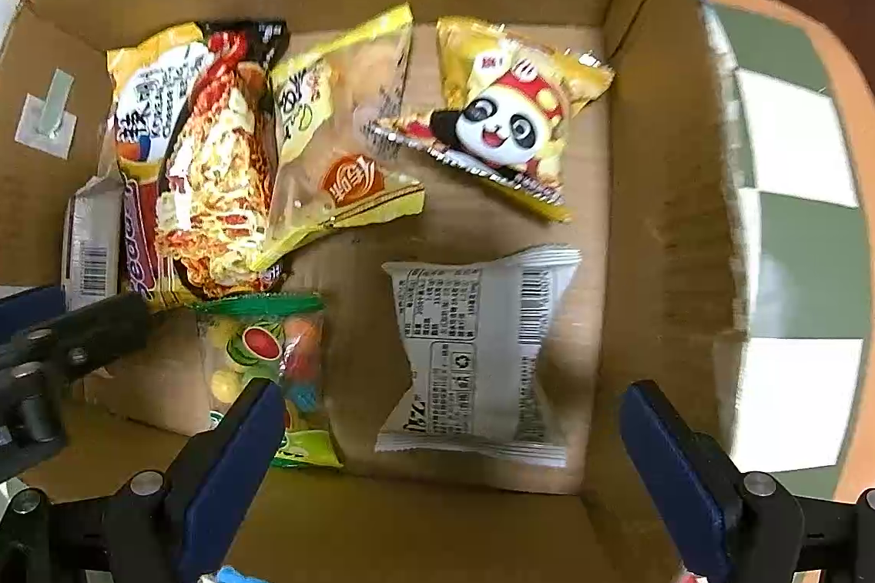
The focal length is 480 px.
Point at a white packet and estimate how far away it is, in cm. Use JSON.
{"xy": [481, 349], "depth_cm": 18.2}
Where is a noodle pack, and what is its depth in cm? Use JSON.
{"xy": [215, 187], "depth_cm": 20.3}
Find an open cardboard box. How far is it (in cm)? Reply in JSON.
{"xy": [670, 226], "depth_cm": 14.9}
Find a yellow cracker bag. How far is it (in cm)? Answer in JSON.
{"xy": [338, 133], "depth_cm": 17.5}
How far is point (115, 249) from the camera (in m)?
0.206
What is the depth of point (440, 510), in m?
0.181
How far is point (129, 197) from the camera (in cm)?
19.9
